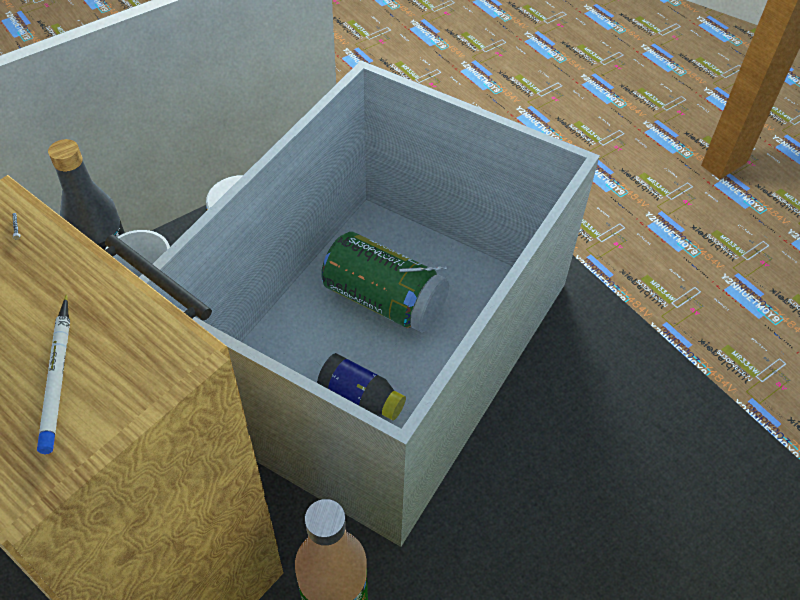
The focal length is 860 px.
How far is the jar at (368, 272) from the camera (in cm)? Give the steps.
Physical span: about 15.1 cm
Endpoints: (327, 252), (441, 309)
Span in pixels = sqrt((441 - 327)^2 + (309 - 252)^2) = 127 px
Depth = focal length * physical span / span in pixels = 860 * 15.1 / 127 = 102.3 cm
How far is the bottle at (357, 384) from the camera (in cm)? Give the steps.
Physical span: about 9.8 cm
Endpoints: (323, 366), (402, 408)
Span in pixels = sqrt((402 - 323)^2 + (408 - 366)^2) = 89 px
Depth = focal length * physical span / span in pixels = 860 * 9.8 / 89 = 94.7 cm
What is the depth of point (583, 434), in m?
0.96
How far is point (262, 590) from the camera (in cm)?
83.5
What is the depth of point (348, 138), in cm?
103.8
